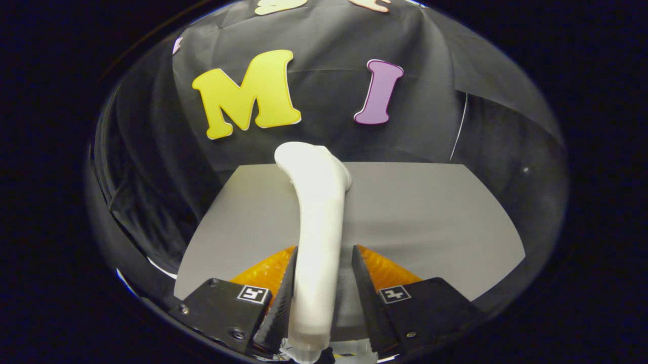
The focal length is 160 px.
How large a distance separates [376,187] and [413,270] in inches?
5.55

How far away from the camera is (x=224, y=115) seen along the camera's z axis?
0.450 meters

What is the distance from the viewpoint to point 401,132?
549 mm

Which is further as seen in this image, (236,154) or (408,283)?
(236,154)

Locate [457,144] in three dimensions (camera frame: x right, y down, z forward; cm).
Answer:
(56.6, -20.3, 52.2)

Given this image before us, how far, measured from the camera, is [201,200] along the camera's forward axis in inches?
7.50

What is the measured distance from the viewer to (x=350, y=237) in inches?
6.42

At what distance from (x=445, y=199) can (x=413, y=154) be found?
484 millimetres

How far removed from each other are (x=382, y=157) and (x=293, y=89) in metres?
0.444

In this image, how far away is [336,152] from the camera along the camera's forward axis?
1.992 feet

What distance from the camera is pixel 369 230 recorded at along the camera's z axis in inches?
6.62

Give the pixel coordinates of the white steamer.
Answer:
[318, 227]

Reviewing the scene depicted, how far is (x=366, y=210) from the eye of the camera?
19.3cm

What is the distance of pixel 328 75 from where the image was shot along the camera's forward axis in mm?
404

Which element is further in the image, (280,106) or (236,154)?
(236,154)

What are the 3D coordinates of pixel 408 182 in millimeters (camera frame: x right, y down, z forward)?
(125, -3, 234)

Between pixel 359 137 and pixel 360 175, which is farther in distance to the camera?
pixel 359 137

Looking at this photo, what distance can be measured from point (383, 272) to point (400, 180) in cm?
18.1

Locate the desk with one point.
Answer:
(430, 217)
